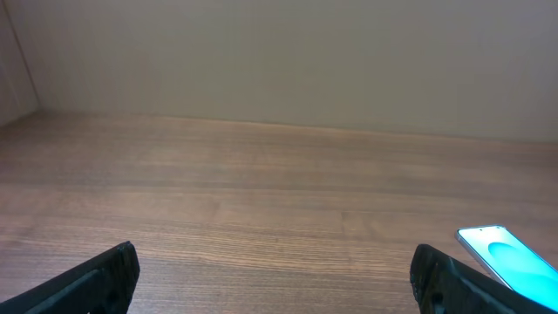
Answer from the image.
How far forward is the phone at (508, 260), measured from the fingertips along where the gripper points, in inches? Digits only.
6.4
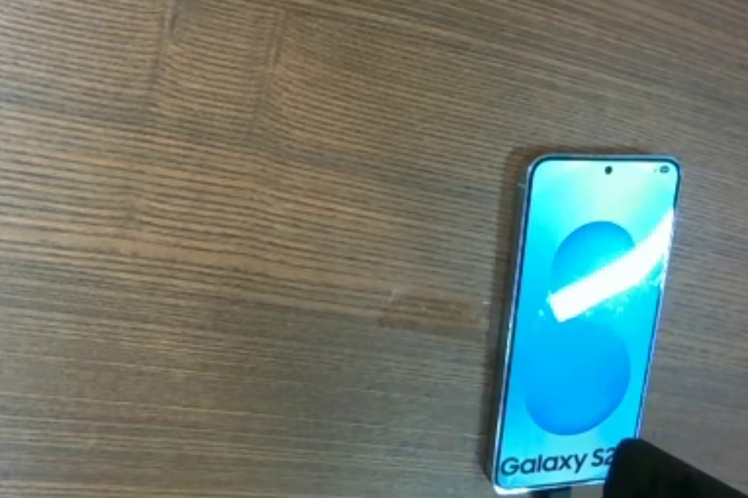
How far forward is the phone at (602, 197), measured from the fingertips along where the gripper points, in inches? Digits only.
6.4
